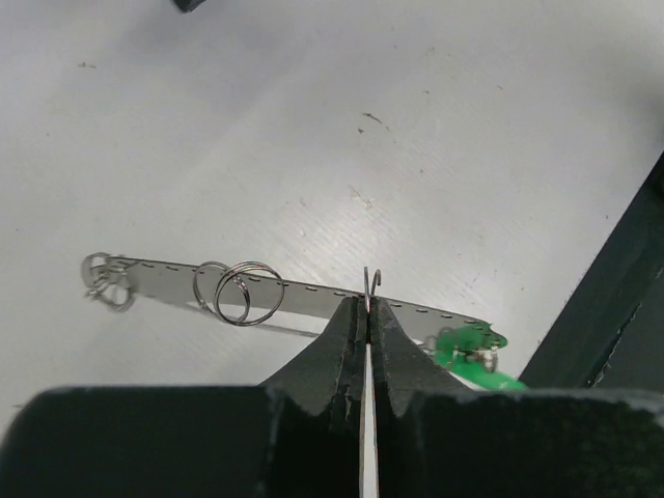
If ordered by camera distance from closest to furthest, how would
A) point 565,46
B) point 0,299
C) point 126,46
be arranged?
1. point 0,299
2. point 126,46
3. point 565,46

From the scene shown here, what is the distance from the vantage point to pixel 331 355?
0.094 m

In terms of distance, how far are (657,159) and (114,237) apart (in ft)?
1.619

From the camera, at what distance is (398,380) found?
0.080 m

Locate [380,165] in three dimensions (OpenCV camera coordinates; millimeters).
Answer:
(41, -69, 372)

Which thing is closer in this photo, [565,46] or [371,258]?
[371,258]

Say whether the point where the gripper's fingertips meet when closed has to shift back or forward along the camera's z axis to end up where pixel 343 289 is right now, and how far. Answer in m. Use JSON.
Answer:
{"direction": "forward", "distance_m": 0.200}

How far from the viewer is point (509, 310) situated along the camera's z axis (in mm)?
370

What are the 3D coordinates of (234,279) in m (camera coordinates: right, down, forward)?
(-0.070, 0.022, 0.336)

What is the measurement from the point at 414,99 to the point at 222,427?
39.0 cm

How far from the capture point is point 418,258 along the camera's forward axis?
0.364 meters

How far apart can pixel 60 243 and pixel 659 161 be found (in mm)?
530

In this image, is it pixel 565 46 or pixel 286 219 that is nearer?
pixel 286 219

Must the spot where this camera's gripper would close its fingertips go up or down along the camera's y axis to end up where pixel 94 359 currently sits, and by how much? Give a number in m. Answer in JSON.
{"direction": "down", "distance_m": 0.055}

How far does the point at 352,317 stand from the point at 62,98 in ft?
1.062

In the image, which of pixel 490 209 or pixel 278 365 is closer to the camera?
pixel 278 365

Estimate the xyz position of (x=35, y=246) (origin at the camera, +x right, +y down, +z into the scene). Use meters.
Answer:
(-0.200, -0.002, 0.323)

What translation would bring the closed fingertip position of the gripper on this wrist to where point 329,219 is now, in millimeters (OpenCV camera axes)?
(-14, -43, 209)

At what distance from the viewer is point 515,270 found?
376 mm

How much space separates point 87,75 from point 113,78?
0.057 ft

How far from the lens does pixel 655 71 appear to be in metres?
0.438

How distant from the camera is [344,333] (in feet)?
0.353

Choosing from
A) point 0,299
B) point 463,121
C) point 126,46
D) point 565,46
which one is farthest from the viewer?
point 565,46

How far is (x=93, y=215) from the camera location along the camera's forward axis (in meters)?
0.332

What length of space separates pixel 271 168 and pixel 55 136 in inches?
5.95

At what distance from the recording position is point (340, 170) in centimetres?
36.5

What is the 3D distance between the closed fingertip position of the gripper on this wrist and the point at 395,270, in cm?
21.4
